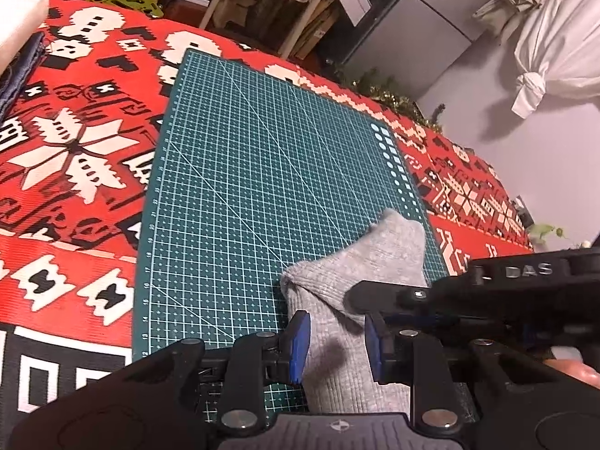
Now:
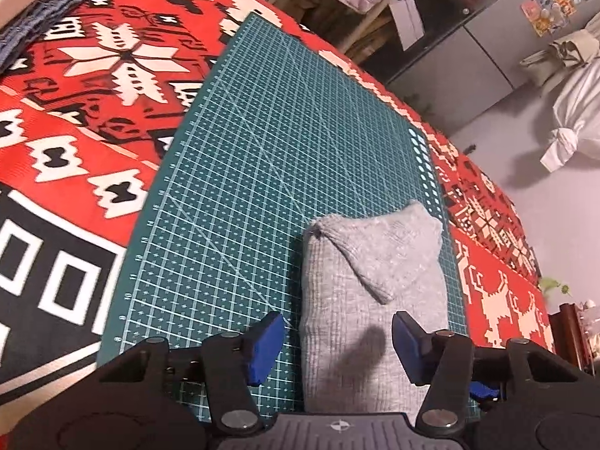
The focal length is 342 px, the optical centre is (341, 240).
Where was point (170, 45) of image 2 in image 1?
[113, 118]
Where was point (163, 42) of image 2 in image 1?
[106, 117]
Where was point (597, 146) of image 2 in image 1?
[565, 85]
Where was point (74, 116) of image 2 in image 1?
[44, 233]
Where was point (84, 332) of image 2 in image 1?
hidden
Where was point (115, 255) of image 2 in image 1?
[123, 358]
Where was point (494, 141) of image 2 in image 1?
[461, 96]
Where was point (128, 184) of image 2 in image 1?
[115, 286]
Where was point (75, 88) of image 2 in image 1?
[36, 201]
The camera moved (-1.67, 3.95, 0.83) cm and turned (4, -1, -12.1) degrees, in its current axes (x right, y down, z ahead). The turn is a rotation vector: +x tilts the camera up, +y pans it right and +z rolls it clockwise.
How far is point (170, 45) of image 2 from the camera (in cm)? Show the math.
Match in image 1: (113, 118)
Lens distortion: too large to triangulate
Depth ≈ 21.2 cm
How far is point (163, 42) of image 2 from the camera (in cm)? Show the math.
Match in image 1: (106, 117)
Lens distortion: too large to triangulate
Depth ≈ 20.9 cm
